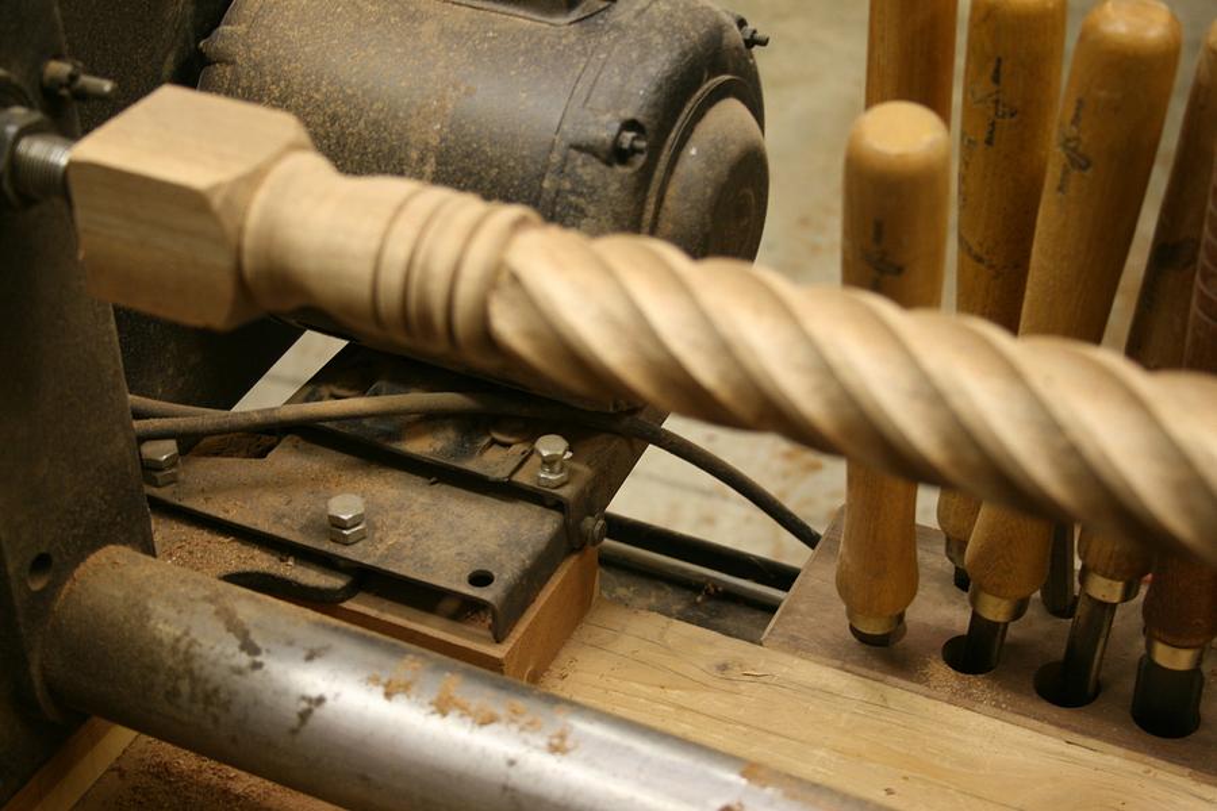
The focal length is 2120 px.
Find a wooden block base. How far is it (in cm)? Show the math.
Position in the image: (476, 635)
Edges: (308, 606), (587, 611)
Size in pixels = sqrt((587 - 308)^2 + (611 - 606)^2) = 279 px
Actual size ≈ 12.6 cm
Distance from the camera = focal length * actual size / size in pixels = 2120 * 12.6 / 279 = 95.7 cm
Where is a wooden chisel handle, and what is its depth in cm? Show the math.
Position in the image: (910, 280)
Edges: (874, 641), (902, 102)
Size in pixels = sqrt((902 - 874)^2 + (641 - 102)^2) = 540 px
Actual size ≈ 19.9 cm
Distance from the camera = focal length * actual size / size in pixels = 2120 * 19.9 / 540 = 78.1 cm
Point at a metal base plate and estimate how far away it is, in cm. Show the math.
Position in the image: (395, 512)
Edges: (148, 488), (557, 561)
Size in pixels = sqrt((557 - 148)^2 + (561 - 488)^2) = 415 px
Actual size ≈ 19.1 cm
Distance from the camera = focal length * actual size / size in pixels = 2120 * 19.1 / 415 = 97.6 cm
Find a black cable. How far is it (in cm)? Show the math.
Position in the image: (460, 404)
Edges: (130, 399), (817, 534)
Size in pixels = sqrt((817 - 130)^2 + (534 - 399)^2) = 700 px
Actual size ≈ 33.0 cm
Distance from the camera = focal length * actual size / size in pixels = 2120 * 33.0 / 700 = 99.9 cm
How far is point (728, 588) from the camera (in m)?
1.129
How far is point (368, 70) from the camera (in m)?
0.987
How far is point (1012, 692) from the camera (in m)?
0.963
